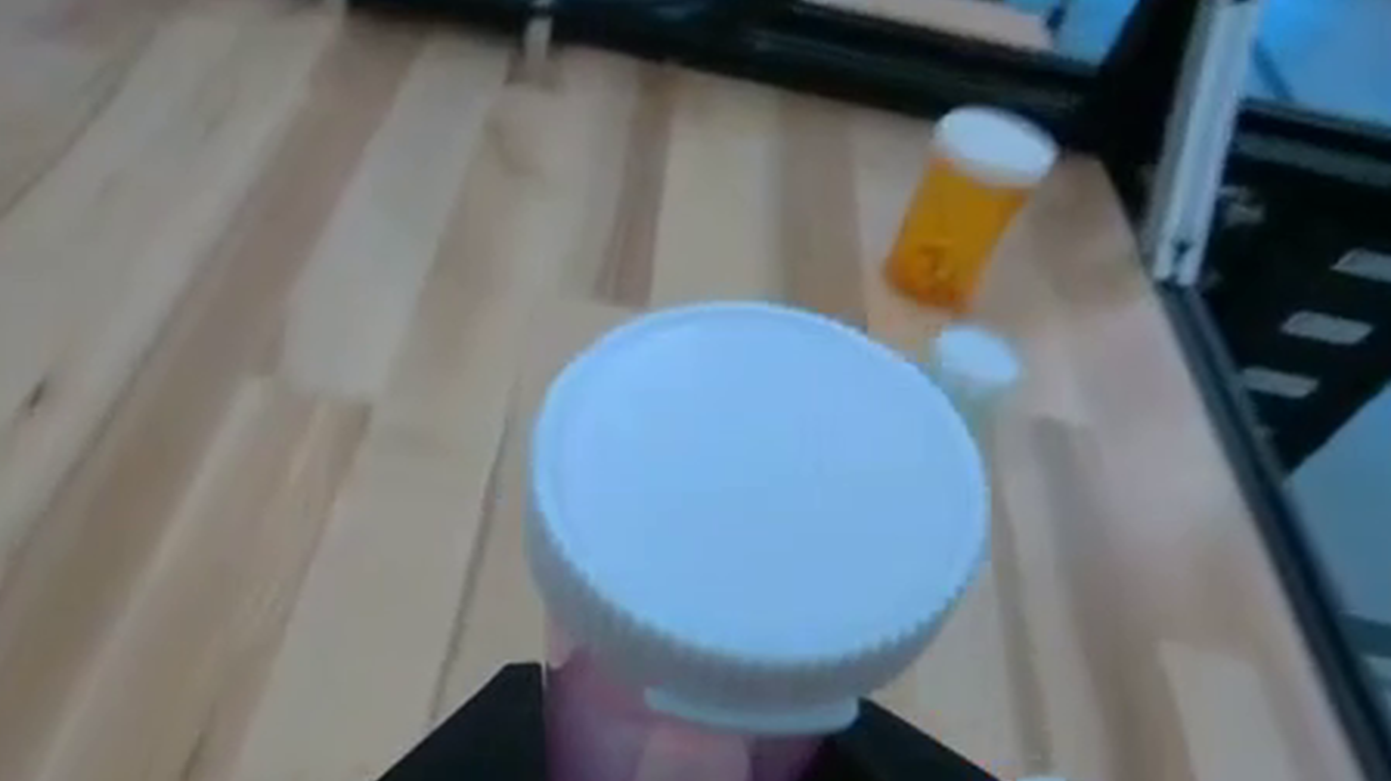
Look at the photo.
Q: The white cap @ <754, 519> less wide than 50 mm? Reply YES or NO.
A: YES
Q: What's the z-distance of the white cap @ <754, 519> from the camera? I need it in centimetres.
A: About 5.4 cm
